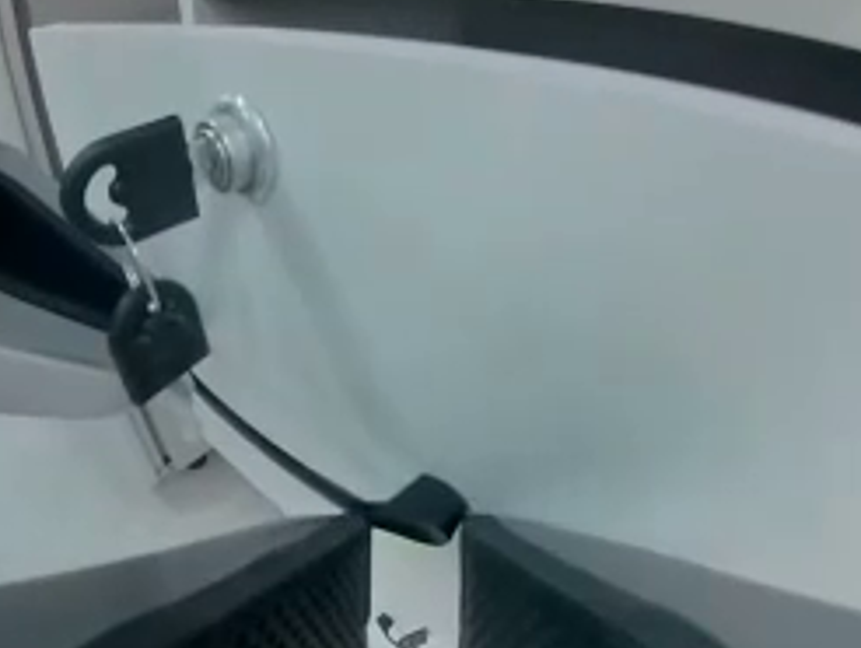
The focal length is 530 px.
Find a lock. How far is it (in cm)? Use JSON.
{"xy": [232, 148], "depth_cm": 9.6}
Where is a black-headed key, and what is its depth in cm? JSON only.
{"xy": [134, 187], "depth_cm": 10.1}
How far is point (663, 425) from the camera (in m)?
0.062
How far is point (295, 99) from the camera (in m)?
0.085
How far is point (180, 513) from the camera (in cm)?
58.8
